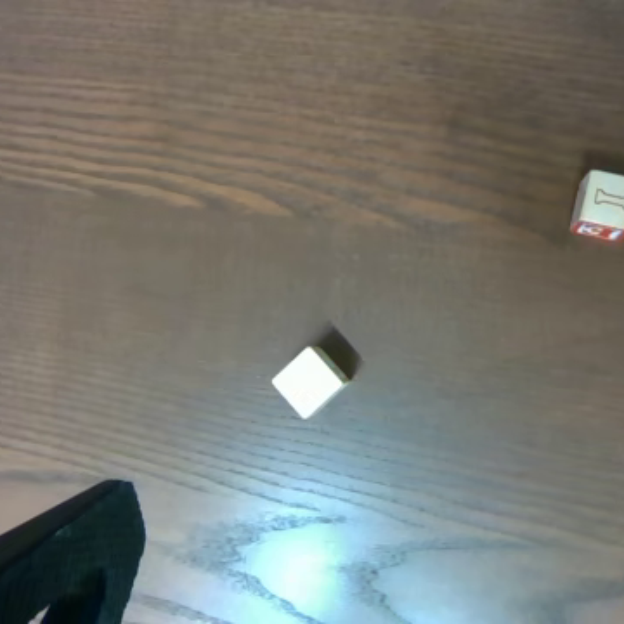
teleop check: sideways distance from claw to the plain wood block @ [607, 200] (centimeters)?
Right 11.9 centimetres.

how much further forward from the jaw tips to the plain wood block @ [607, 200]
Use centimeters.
23.9 centimetres.

